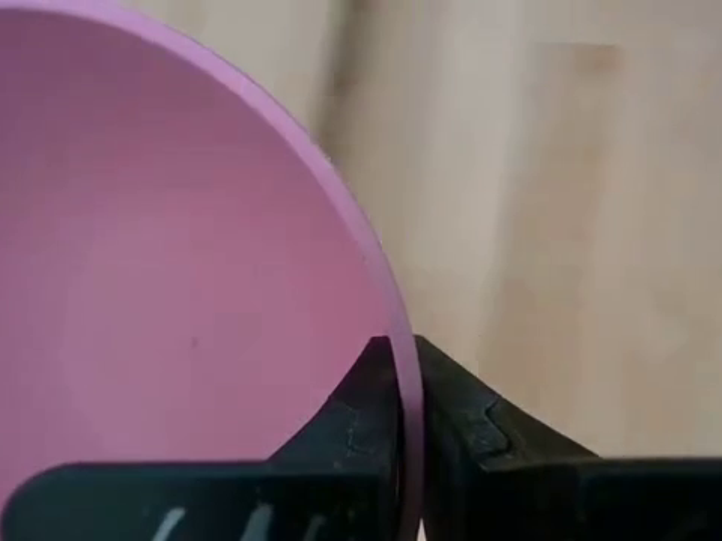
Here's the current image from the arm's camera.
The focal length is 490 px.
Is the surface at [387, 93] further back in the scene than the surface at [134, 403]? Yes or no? Yes
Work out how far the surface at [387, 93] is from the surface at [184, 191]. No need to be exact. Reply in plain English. Best guess: 7 inches.
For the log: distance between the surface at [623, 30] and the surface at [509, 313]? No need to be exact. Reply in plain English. About 6 inches, straight-line.
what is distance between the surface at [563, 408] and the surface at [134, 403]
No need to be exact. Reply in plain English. About 8 inches.
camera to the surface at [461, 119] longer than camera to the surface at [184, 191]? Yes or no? Yes
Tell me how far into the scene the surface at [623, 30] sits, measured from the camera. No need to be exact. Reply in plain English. 10 inches, roughly.
